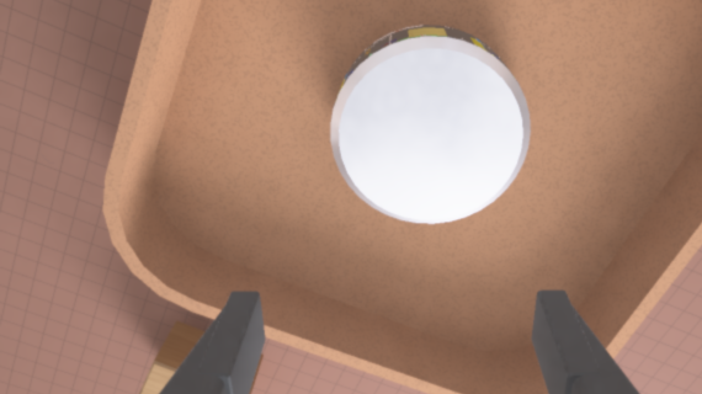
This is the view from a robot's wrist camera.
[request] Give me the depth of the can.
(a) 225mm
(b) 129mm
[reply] (a) 225mm
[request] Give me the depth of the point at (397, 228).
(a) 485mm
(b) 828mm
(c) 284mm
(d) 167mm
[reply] (c) 284mm
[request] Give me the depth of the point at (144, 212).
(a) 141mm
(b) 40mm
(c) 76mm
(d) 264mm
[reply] (d) 264mm
